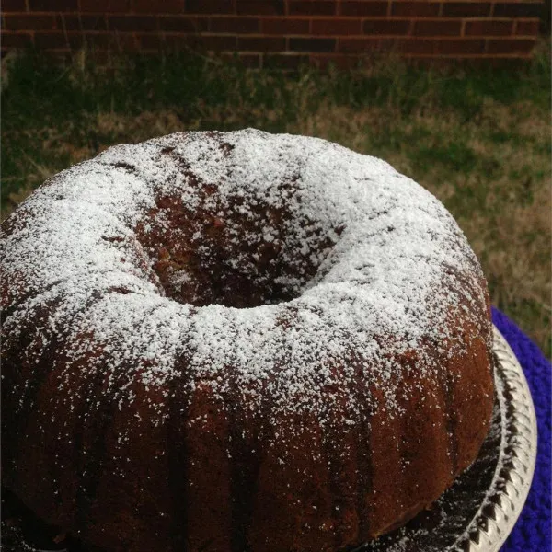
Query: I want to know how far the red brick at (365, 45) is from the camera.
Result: About 13.6 feet
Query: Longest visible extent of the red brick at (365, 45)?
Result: About 0.7 feet
